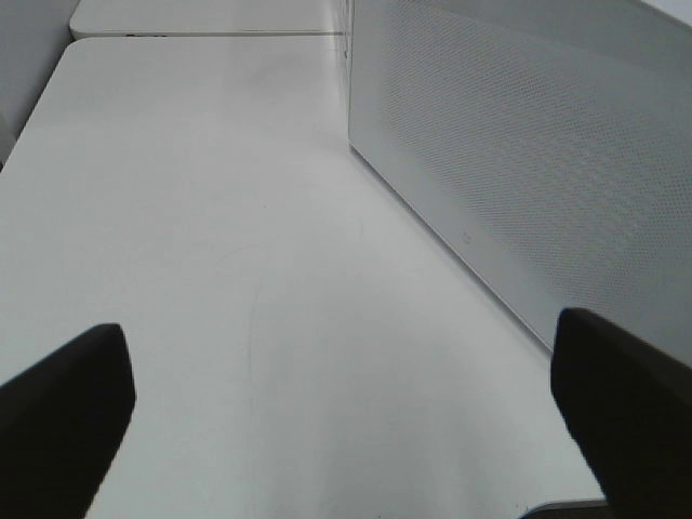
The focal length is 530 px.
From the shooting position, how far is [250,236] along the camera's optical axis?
48.4cm

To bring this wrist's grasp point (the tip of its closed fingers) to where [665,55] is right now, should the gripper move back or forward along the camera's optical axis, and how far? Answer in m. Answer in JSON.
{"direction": "forward", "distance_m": 0.126}

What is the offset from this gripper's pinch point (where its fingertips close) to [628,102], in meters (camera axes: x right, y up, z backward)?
(0.144, 0.099, -0.151)

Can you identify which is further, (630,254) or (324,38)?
(324,38)

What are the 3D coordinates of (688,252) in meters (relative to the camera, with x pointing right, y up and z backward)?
(0.175, -0.008, -0.274)

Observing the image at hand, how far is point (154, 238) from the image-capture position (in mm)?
482

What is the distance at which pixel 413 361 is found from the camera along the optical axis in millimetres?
402

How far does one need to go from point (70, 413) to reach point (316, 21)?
72.8cm

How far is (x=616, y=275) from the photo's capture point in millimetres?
319

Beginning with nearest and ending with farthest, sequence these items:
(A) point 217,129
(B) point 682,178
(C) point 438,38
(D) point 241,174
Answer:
(B) point 682,178 < (C) point 438,38 < (D) point 241,174 < (A) point 217,129

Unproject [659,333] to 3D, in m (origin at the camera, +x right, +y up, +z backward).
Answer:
(0.180, -0.056, -0.308)

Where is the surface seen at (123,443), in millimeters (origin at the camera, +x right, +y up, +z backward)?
(-147, -139, -361)

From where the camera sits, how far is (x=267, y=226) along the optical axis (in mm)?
492

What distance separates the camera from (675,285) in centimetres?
28.8

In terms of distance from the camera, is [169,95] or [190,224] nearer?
[190,224]

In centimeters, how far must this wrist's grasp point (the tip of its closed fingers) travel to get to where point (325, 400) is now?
27.5

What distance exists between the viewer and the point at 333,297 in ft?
1.443

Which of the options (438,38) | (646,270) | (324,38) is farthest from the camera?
(324,38)

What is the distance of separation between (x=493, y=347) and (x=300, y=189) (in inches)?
9.25

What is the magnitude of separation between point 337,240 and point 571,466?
24.9 cm

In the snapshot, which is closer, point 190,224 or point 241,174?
point 190,224

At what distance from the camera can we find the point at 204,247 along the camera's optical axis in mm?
475

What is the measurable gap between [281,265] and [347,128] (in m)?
0.203

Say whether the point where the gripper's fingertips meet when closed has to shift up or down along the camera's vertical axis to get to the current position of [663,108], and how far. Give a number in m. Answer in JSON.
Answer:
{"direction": "up", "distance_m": 0.092}

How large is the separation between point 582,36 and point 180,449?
0.348 m

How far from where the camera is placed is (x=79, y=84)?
25.27 inches

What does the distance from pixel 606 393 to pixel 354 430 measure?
288 mm
